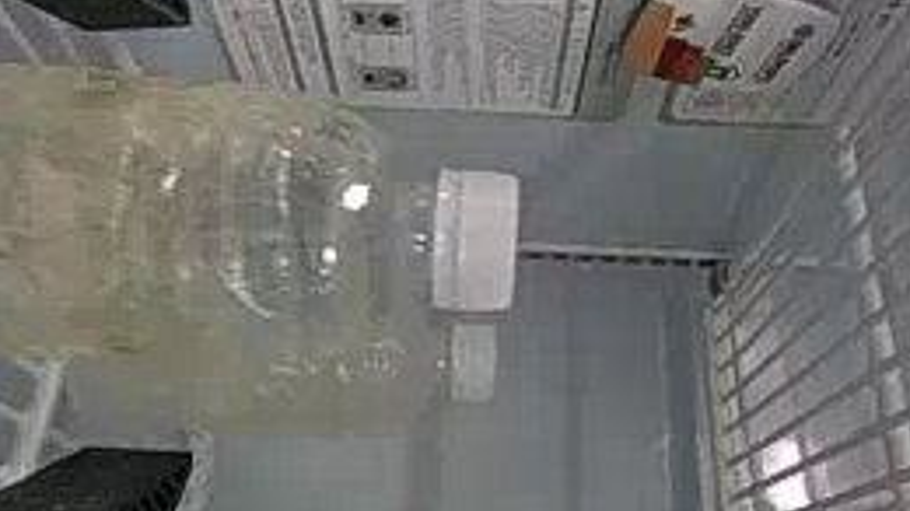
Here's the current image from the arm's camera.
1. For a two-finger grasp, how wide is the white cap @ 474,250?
1.7 cm
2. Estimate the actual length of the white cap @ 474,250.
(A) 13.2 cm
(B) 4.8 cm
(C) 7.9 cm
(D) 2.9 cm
(D)
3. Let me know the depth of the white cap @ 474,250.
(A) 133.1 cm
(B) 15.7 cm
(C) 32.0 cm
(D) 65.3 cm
(B)
